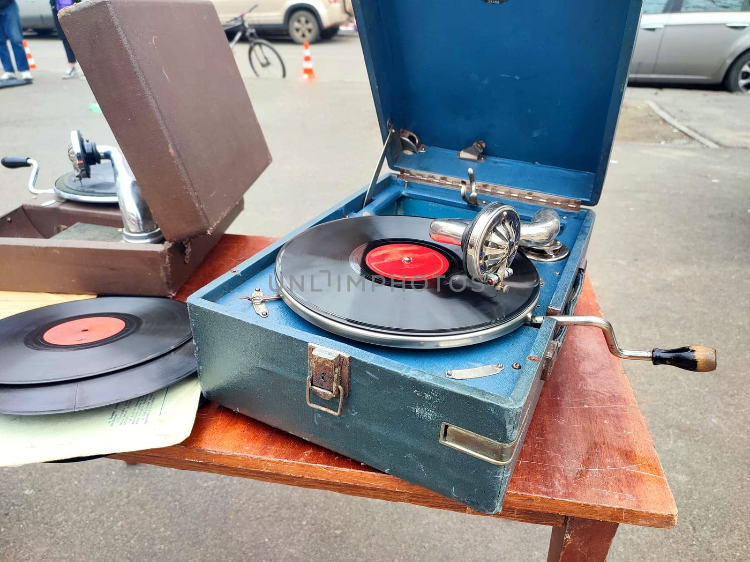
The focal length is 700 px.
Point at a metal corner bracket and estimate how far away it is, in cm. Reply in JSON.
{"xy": [482, 443], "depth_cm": 52.9}
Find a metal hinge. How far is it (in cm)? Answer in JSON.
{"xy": [490, 189], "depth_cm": 92.6}
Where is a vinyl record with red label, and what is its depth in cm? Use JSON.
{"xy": [397, 284], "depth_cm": 66.4}
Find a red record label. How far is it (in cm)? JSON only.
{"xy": [84, 330], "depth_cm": 71.0}
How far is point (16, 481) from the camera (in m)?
1.10
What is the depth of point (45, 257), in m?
0.80
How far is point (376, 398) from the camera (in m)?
0.57
